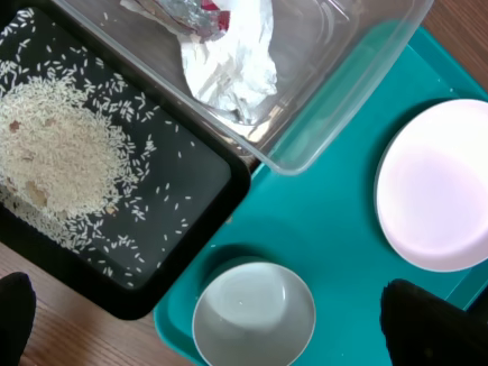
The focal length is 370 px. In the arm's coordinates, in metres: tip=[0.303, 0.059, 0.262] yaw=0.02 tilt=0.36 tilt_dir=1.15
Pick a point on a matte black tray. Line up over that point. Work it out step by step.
Matte black tray: pixel (187, 171)
Going straight down, the gripper lands at: (165, 164)
Gap right in the image ≈ 0.022 m
Gap up in the image ≈ -0.007 m
Image right, in the arm's axes = (cos(yaw), sin(yaw)) = (cos(0.02), sin(0.02)) = (1.000, 0.020)
Image up, in the arm's axes = (-sin(yaw), cos(yaw)) = (-0.020, 1.000)
Move = gap right · image right + gap up · image up = 0.022 · (1.000, 0.020) + (-0.007) · (-0.020, 1.000) = (0.022, -0.007) m
Goal = tip + move = (0.303, 0.059) + (0.022, -0.007) = (0.325, 0.052) m
Distance to move = √(0.022² + (-0.007)²) = 0.023 m
Lined up before moving (within 0.02 m)? 0.023 ≥ 0.02, so no
